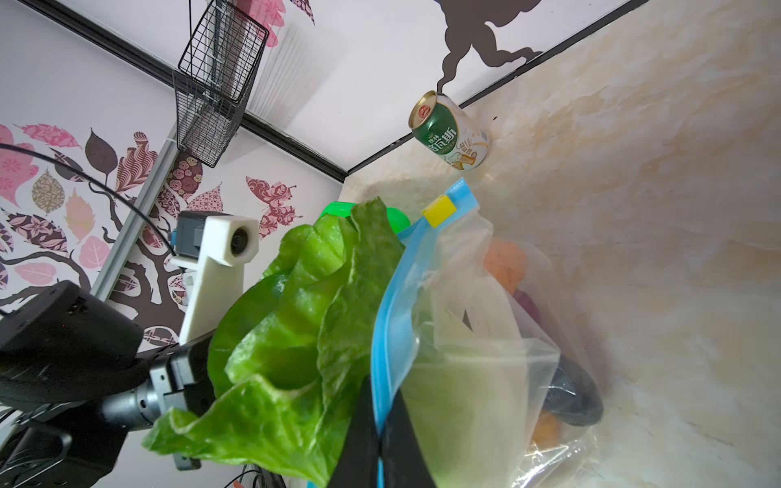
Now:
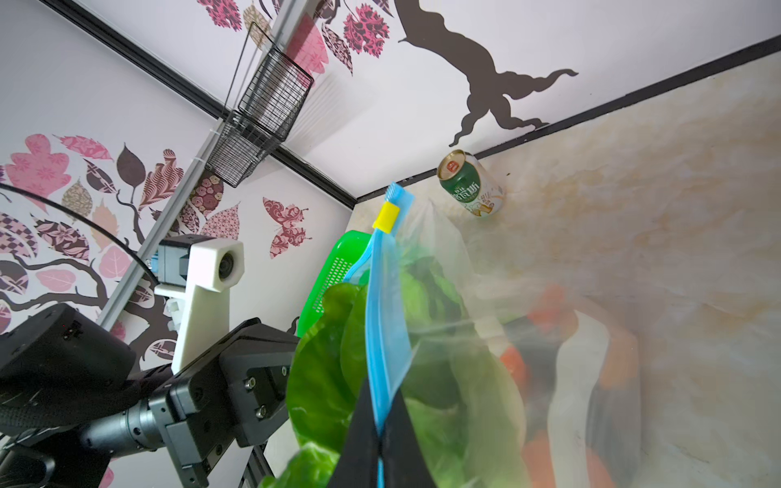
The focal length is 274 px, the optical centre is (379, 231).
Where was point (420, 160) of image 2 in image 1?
[402, 118]
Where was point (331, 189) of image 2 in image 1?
[319, 163]
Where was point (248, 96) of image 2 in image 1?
[208, 65]
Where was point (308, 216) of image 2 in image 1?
[296, 193]
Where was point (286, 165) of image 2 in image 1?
[268, 140]
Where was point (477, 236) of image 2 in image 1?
hidden
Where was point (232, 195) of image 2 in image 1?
[212, 176]
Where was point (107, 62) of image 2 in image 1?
[62, 43]
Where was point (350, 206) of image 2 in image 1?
[341, 180]
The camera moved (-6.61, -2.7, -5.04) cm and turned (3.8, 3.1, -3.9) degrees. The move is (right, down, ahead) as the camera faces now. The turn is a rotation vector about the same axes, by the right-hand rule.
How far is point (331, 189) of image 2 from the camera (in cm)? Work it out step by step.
Same point in image 1: (319, 163)
Lens distortion: small
Corrected for the turn = (319, 163) rotated by (-3.8, -3.1, 3.9) degrees = (308, 177)
Parallax in x = 308 - 331 = -23 px
Pixels from centre = 308 - 379 = -71 px
Depth = (focal length · move right - pixels from centre · move ahead) / parallax = (274 · (-6.61) - (-71) · (-5.04)) / (-23) = (-1811.14 - 357.84) / (-23) = -2168.98 / (-23) = 94.3 cm
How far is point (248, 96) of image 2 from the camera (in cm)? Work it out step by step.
Same point in image 1: (208, 65)
Lens distortion: small, but non-square pixels can throw off triangulation
Depth ≈ 63.3 cm
